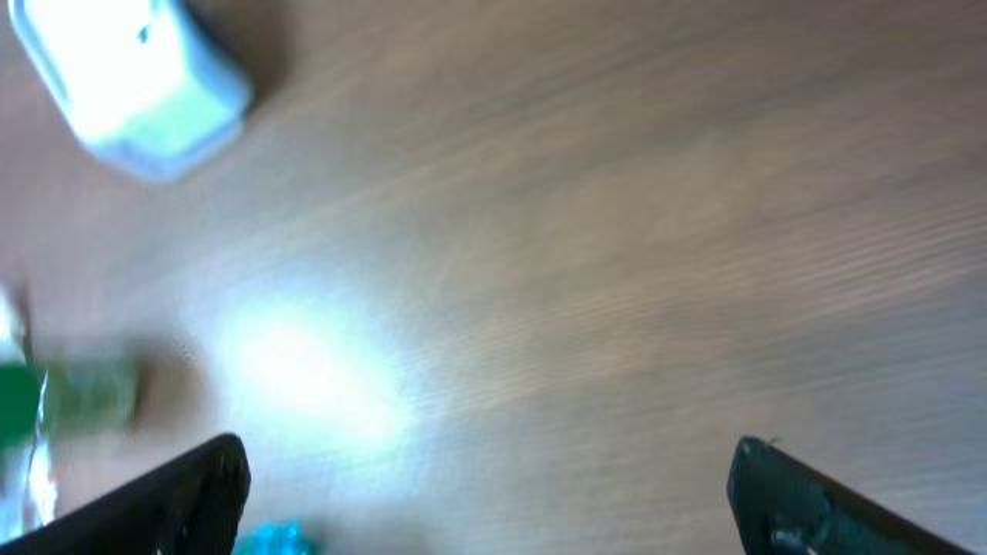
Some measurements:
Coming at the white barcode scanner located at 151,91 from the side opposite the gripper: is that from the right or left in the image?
Left.

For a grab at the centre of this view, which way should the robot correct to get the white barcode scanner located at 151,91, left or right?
Left.

